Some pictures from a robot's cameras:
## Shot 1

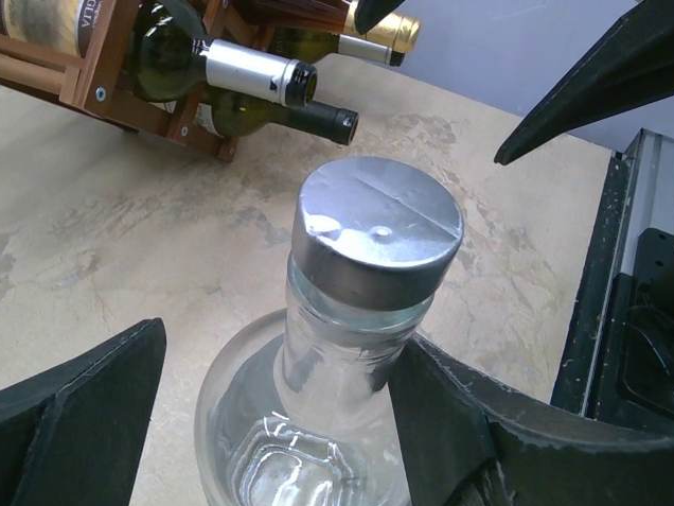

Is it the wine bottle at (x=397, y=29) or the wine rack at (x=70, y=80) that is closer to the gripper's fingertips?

the wine rack

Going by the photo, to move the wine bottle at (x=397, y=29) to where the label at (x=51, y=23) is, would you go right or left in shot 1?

left

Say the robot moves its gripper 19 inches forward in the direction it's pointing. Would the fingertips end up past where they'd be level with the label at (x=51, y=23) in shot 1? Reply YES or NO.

YES

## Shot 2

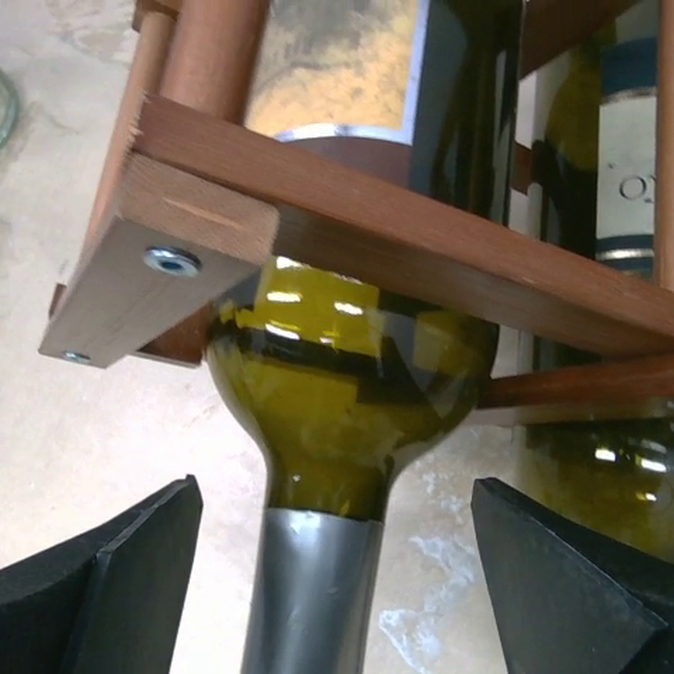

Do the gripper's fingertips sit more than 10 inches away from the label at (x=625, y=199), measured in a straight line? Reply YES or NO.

NO

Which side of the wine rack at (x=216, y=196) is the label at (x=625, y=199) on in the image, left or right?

right

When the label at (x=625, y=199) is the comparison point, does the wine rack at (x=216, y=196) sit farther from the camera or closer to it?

closer

